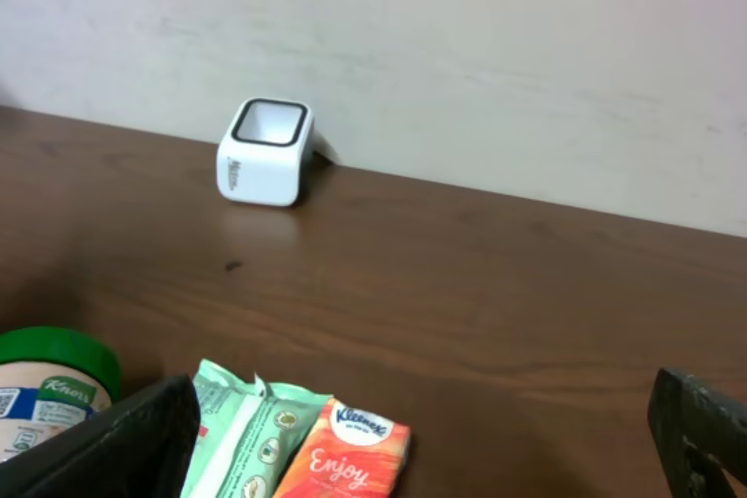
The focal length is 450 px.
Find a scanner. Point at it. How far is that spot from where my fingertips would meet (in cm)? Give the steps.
Where the fingertips would meet: pixel (415, 412), depth ≈ 9.5 cm
Scanner: pixel (264, 150), depth ≈ 46.9 cm
Ahead = object depth − fingertip depth = 46.9 − 9.5 = 37.4 cm
Right of the fingertips ≈ -15.8 cm
Down from the fingertips ≈ -13.6 cm
Straight-line distance = √(ahead² + right² + down²) = √(37.4² + (-15.8)² + (-13.6)²) = 42.8 cm
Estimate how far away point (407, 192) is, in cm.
57.0
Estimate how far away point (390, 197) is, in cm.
55.6
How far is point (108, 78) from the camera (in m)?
0.601
